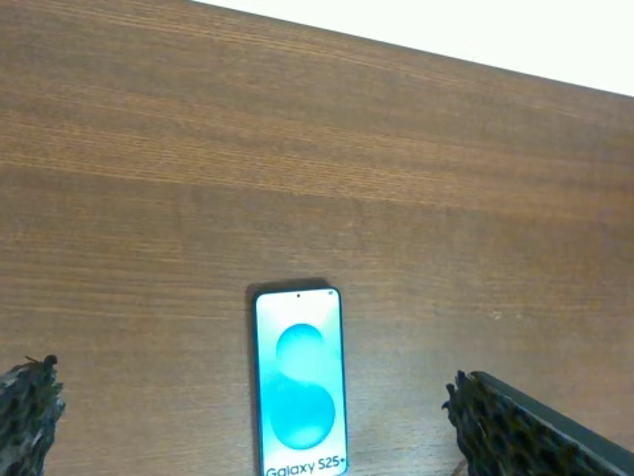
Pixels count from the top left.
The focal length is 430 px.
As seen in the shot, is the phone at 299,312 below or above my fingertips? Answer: The phone at 299,312 appears above the fingertips in the shot.
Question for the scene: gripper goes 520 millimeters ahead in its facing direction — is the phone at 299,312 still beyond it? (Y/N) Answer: N
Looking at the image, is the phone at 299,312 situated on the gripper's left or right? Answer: That's right.
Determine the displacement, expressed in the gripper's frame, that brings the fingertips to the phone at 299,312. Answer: The gripper should go 29 millimeters right, 135 millimeters down and 217 millimeters forward.
